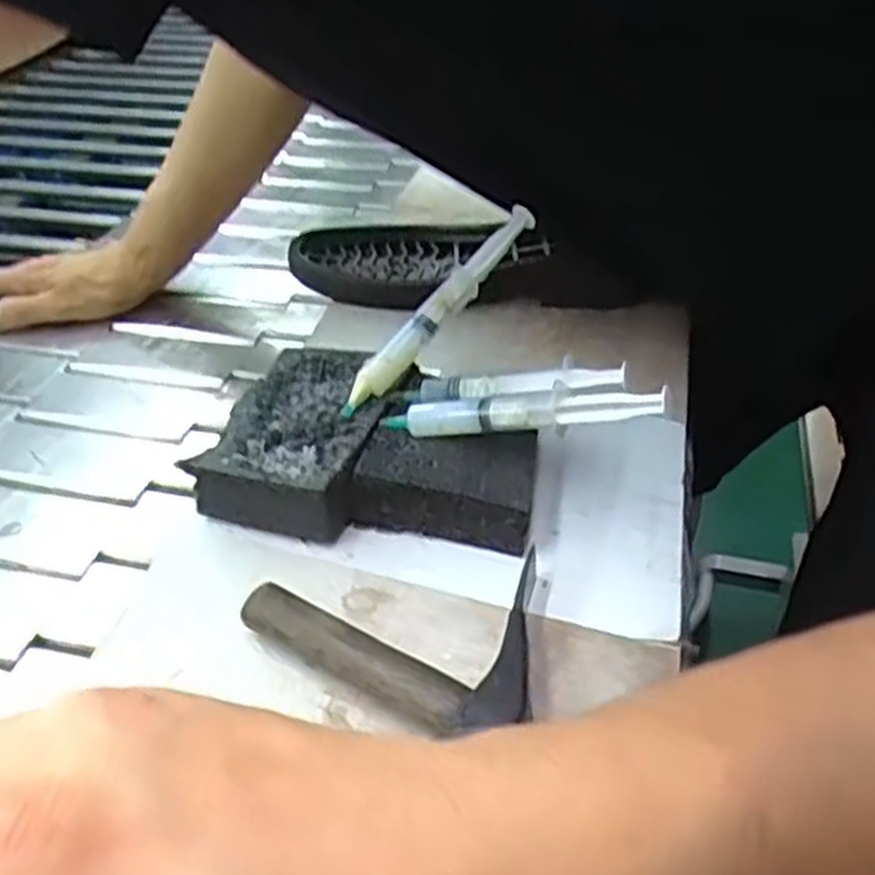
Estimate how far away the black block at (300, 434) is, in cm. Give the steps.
Opposite edges: (319, 349), (251, 528)
Actual span ≈ 10.3 cm
Apparent span = √((319 − 251)² + (528 − 349)²) = 191 px
Focal length ≈ 910 px
Depth = focal length × actual span ÷ apparent span = 910 × 10.3 ÷ 191 = 49.1 cm
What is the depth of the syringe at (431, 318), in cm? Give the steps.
Opposite edges: (532, 213), (342, 414)
Actual span ≈ 15.1 cm
Apparent span = √((532 − 342)² + (414 − 213)²) = 277 px
Depth = focal length × actual span ÷ apparent span = 910 × 15.1 ÷ 277 = 49.6 cm
